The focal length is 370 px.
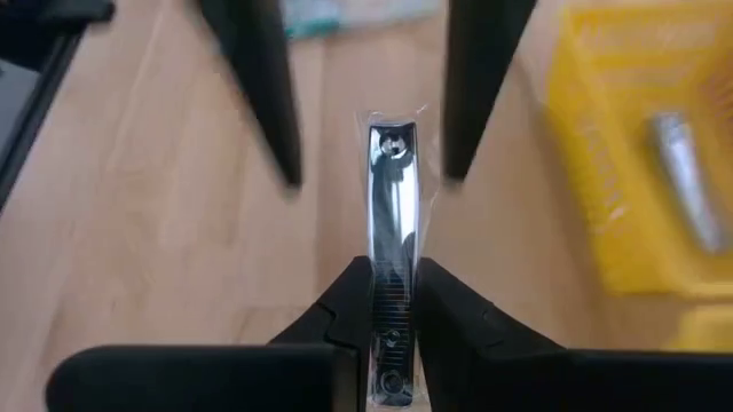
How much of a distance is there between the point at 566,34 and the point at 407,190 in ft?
0.478

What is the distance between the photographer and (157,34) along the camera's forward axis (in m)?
0.291

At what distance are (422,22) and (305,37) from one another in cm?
8.8

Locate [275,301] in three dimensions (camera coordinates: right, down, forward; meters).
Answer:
(-0.045, 0.047, 0.189)

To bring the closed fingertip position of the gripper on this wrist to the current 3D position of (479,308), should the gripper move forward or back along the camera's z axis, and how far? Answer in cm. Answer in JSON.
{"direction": "back", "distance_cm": 3.6}

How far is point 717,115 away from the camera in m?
0.213

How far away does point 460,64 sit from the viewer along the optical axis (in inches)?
3.54

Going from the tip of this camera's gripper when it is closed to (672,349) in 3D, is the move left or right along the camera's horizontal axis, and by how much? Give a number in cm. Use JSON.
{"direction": "right", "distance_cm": 9.8}

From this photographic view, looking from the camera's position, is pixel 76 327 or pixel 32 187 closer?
pixel 76 327

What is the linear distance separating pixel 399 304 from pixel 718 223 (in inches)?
7.48

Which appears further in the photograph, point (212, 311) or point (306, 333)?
point (212, 311)

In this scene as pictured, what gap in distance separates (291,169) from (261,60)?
0.028 metres

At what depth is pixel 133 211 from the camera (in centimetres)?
21.9

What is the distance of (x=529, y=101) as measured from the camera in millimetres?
236

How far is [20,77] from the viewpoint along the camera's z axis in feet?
0.912

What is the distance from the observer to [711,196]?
192mm

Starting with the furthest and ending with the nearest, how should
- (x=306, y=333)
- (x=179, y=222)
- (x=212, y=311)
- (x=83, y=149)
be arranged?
(x=83, y=149) → (x=179, y=222) → (x=212, y=311) → (x=306, y=333)

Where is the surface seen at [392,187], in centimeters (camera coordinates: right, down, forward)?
(0.8, -0.6, 10.4)

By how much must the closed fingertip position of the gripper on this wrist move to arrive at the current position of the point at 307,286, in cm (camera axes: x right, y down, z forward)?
(-4.0, 2.2, 8.2)

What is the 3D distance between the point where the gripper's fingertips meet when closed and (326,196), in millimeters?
113

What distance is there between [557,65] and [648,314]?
135 millimetres

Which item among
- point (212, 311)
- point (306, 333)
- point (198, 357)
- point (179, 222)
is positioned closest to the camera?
point (198, 357)

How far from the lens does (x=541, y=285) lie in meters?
0.184

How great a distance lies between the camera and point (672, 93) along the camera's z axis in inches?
8.96

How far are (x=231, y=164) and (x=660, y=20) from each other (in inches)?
9.94

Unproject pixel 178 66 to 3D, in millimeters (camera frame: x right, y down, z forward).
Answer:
(-137, -104, 272)

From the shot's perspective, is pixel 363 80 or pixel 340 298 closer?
pixel 340 298
